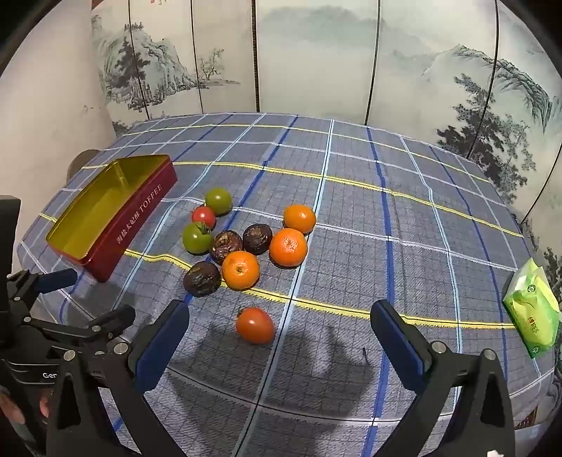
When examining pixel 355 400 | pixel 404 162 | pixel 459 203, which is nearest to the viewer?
pixel 355 400

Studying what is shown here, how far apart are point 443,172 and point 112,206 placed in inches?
28.44

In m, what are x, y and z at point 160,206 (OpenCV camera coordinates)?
(-0.191, -0.052, 0.304)

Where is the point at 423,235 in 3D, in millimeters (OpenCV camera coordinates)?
(210, -6, 264)

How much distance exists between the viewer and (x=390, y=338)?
0.262ft

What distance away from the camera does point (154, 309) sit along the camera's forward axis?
189mm

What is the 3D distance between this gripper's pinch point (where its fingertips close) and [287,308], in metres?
0.081

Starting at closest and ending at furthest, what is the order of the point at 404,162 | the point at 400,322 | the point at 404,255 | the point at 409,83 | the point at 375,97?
the point at 400,322 → the point at 404,255 → the point at 404,162 → the point at 409,83 → the point at 375,97

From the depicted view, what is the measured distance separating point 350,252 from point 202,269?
0.545 ft

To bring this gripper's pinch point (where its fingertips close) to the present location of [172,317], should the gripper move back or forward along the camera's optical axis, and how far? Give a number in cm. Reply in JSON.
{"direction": "back", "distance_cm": 4.3}

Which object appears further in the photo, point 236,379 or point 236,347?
point 236,347

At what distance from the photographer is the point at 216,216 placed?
28.7 cm

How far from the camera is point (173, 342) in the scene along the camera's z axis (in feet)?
0.273

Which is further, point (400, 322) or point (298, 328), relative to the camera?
point (298, 328)

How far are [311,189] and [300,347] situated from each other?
23.1 centimetres

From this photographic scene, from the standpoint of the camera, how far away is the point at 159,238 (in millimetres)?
262

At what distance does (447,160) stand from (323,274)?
1.791ft

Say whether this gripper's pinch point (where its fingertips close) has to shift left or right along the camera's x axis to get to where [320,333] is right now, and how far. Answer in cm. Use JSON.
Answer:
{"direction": "right", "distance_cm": 3.7}

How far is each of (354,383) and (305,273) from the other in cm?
12.6

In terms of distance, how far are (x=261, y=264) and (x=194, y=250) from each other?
0.078 meters

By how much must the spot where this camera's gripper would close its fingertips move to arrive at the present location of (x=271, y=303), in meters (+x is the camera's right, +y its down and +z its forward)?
(-0.009, 0.027, 0.078)

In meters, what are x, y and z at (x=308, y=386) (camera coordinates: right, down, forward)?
(0.025, 0.127, 0.154)

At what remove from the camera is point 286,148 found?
41.6 cm

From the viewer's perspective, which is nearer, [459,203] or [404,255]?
[404,255]

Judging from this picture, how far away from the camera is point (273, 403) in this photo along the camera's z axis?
14.4 centimetres

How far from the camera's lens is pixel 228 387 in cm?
15.2

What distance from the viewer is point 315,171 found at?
14.08 inches
